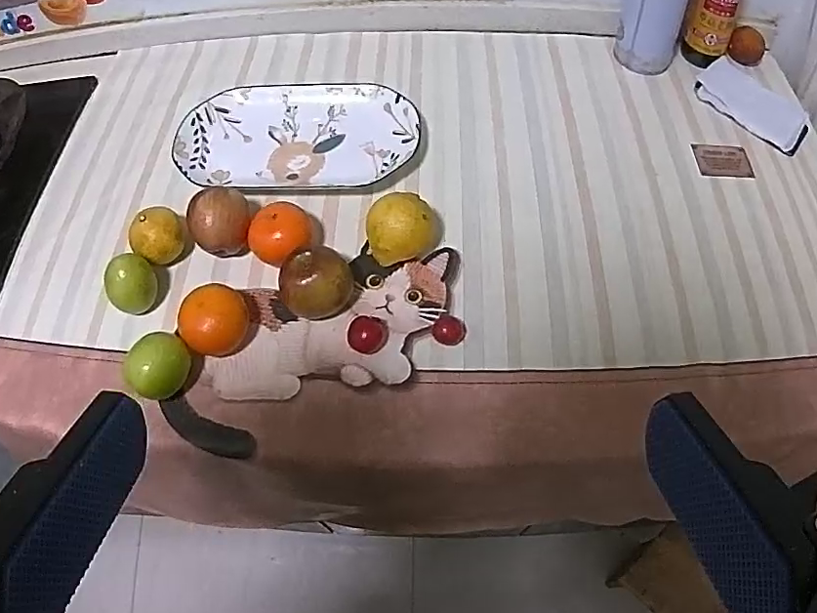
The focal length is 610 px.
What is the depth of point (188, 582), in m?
1.05
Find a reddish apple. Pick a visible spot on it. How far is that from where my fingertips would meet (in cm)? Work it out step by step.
Where the fingertips would meet: pixel (400, 390), depth ≈ 12.9 cm
Reddish apple: pixel (314, 281), depth ≈ 50.3 cm
Forward = object depth − fingertip depth = 50.3 − 12.9 = 37.4 cm
Right of the fingertips ≈ -6.9 cm
Down from the fingertips ≈ 1.2 cm
Straight-line distance = √(forward² + right² + down²) = √(37.4² + (-6.9)² + 1.2²) = 38.1 cm
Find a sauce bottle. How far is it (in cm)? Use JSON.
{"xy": [717, 1], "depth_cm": 64.4}
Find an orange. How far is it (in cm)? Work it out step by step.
Pixel: (212, 320)
Edge pixels: (191, 292), (241, 346)
Size in the image = √((241 − 191)² + (346 − 292)²) = 74 px
Real size ≈ 6.4 cm
Depth = focal length × real size / size in the image = 610 × 6.4 / 74 = 52.8 cm
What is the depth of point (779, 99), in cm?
68.1
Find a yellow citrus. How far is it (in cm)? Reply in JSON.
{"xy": [400, 227], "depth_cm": 53.4}
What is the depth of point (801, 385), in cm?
46.4
